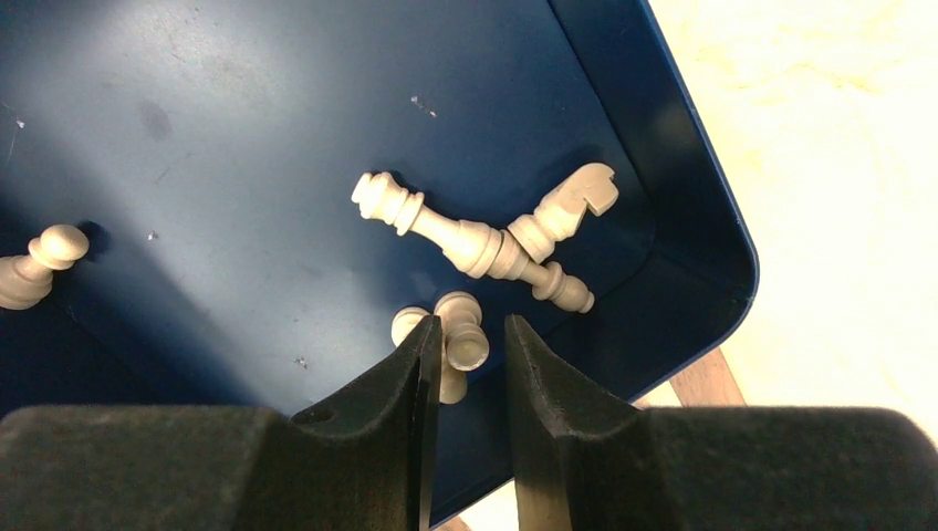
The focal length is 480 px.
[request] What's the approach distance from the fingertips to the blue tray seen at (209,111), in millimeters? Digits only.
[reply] 46
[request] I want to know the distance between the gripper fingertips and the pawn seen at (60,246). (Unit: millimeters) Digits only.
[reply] 122
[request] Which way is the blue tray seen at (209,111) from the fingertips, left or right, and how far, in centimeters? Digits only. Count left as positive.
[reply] 7.9
